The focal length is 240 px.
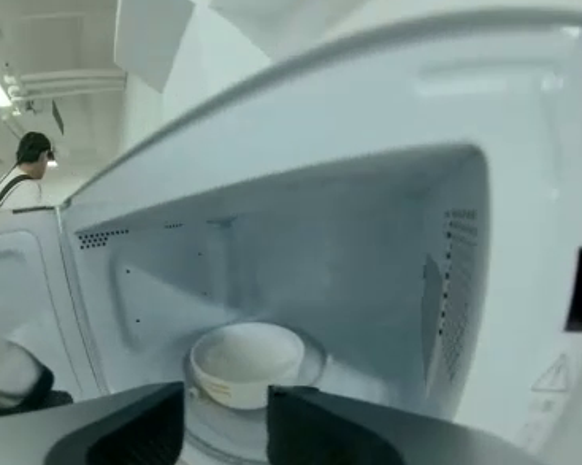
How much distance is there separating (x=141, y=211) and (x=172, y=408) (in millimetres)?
109

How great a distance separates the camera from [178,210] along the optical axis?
137mm

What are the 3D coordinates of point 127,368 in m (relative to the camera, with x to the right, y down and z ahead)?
(-0.175, 0.150, 0.195)

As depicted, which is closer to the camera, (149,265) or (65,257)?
(65,257)

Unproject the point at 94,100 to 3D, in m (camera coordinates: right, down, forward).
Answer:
(-2.447, -1.896, 2.341)

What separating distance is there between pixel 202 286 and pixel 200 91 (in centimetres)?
38.2

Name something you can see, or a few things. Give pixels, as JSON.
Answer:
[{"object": "bowl", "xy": [249, 361]}]

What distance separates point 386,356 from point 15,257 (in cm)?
39.1

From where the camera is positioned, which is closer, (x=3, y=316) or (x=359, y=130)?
(x=359, y=130)

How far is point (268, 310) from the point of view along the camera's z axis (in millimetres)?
392

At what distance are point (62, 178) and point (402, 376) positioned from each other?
4876 millimetres

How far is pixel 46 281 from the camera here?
0.470ft

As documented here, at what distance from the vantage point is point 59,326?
0.147 metres

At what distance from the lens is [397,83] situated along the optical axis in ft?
0.197

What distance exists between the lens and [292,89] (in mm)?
72

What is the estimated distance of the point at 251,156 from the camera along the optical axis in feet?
0.268

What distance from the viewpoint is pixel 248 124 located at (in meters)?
0.080

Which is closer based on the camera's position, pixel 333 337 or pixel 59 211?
pixel 59 211
